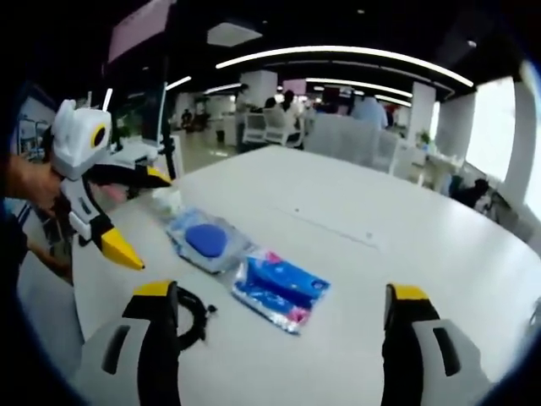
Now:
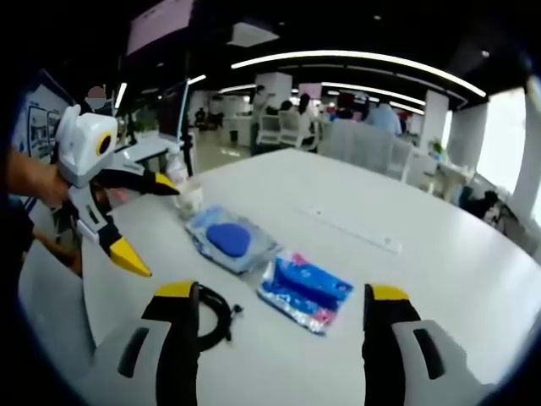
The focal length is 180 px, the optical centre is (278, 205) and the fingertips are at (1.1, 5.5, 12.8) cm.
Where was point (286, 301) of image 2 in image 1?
[259, 300]
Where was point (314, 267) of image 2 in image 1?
[290, 265]
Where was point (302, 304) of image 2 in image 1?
[275, 304]
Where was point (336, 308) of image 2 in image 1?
[311, 307]
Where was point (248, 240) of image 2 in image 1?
[224, 241]
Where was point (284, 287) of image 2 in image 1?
[258, 286]
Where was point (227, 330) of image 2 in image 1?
[202, 331]
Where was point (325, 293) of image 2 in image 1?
[300, 292]
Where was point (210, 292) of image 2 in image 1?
[186, 292]
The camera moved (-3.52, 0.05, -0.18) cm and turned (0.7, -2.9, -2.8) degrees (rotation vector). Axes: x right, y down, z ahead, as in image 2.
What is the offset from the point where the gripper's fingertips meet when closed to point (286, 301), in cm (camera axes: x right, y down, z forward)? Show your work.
Same point in image 1: (259, 300)
Lens distortion: too large to triangulate
Estimated depth ≈ 24.4 cm
Right of the camera ≈ 1.1 cm
Down from the camera ≈ 14.5 cm
Offset = (right, down, depth) - fingertips = (1.1, 14.5, 24.4) - (1.1, 5.5, 12.8) = (0.0, 9.0, 11.6) cm
Between the fingers? no
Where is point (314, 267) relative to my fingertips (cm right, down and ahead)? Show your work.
Same point in image 1: (290, 265)
Lens distortion: too large to triangulate
Estimated depth ≈ 29.9 cm
Right of the camera ≈ 6.4 cm
Down from the camera ≈ 10.9 cm
Offset = (right, down, depth) - fingertips = (6.4, 10.9, 29.9) - (1.1, 5.5, 12.8) = (5.3, 5.4, 17.1) cm
Between the fingers? no
